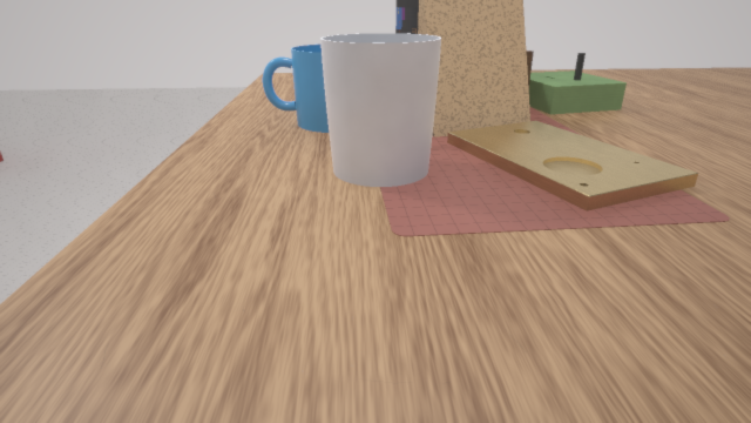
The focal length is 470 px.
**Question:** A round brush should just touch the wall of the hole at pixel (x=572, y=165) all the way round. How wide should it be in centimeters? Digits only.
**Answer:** 4.1

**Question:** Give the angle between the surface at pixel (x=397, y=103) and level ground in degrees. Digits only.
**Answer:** 87

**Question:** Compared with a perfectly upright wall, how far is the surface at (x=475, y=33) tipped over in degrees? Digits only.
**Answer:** 22

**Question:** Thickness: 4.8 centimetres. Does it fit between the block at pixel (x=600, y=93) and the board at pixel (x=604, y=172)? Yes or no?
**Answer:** yes

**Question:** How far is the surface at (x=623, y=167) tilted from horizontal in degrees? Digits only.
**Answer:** 0

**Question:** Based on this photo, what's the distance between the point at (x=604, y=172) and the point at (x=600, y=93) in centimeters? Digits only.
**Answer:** 25.5

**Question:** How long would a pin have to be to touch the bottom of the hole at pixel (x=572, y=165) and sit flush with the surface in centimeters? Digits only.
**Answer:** 0.3

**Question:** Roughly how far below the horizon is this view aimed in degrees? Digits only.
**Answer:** 25

